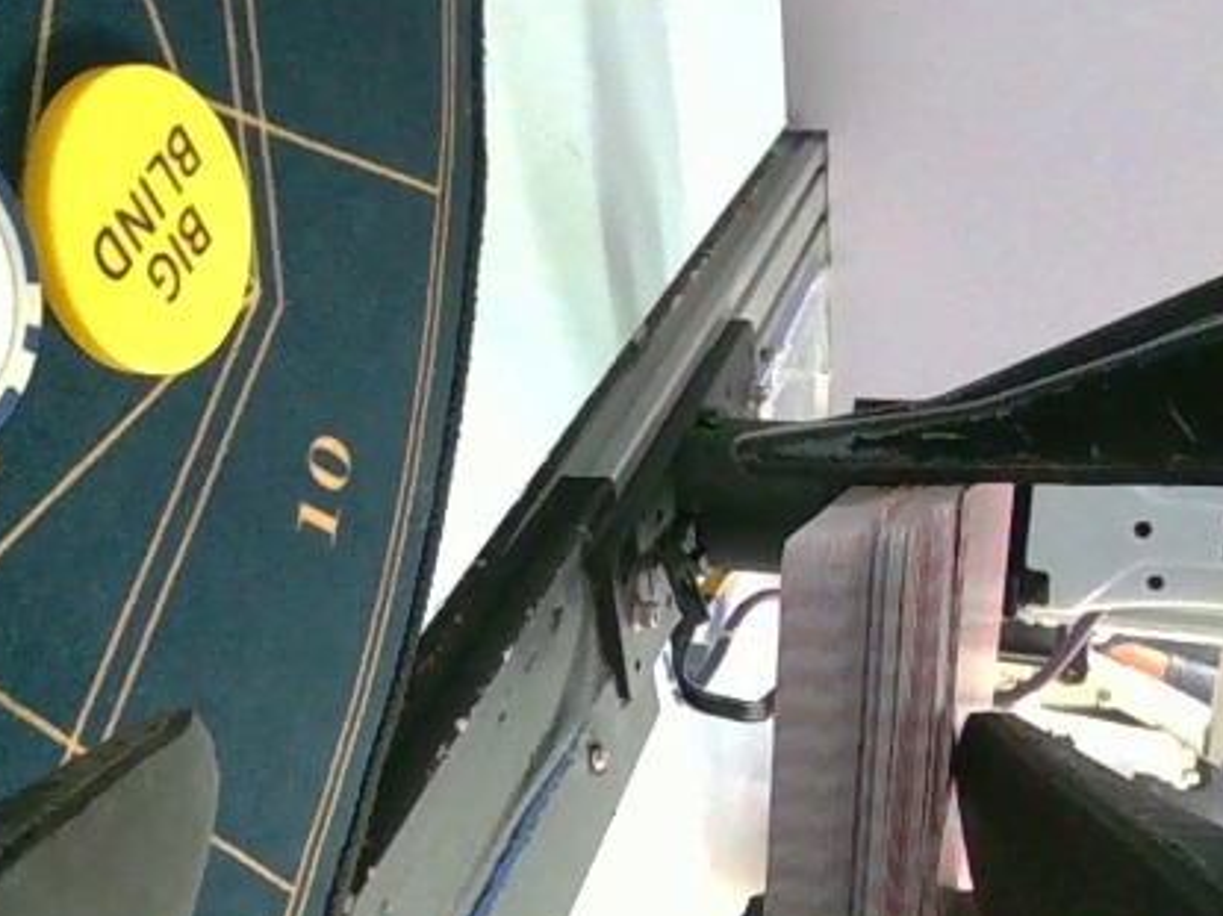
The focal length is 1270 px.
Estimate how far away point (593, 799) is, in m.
0.462
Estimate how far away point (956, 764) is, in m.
0.134
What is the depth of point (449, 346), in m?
0.324
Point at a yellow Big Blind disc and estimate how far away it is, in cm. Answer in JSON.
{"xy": [137, 195], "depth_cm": 20.5}
